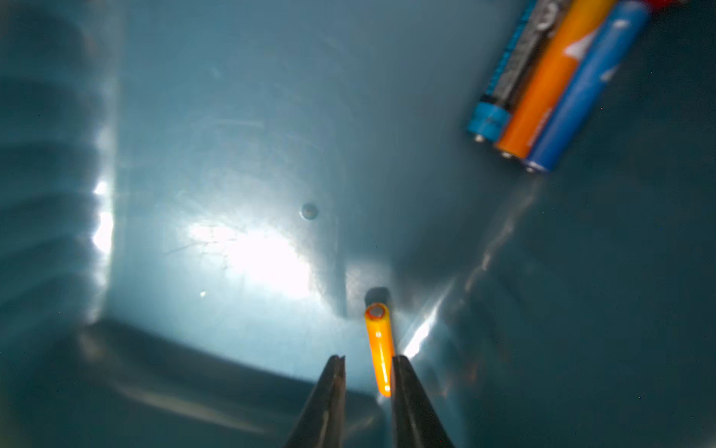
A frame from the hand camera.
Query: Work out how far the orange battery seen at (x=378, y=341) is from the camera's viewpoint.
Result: roughly 0.109 m
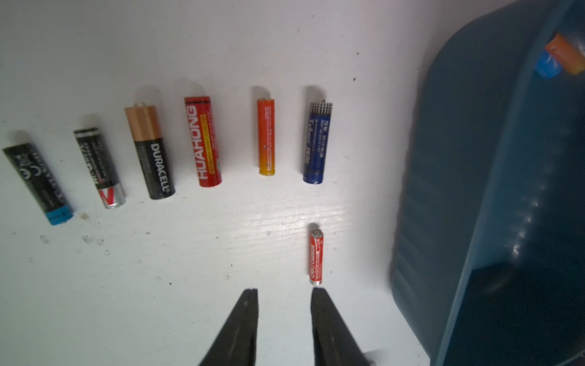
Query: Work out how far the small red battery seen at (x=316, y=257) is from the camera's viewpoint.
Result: roughly 0.163 m
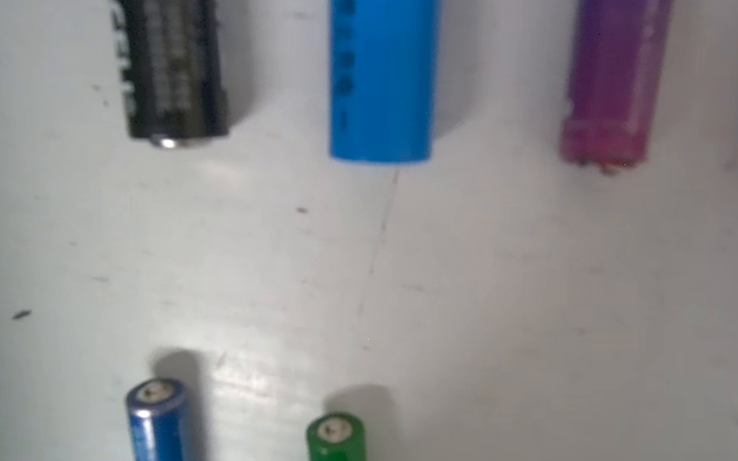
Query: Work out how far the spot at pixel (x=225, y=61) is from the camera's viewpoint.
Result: roughly 0.073 m
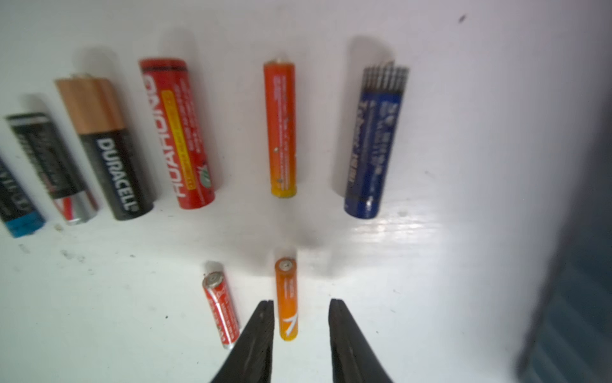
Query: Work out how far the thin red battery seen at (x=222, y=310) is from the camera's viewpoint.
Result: roughly 0.107 m
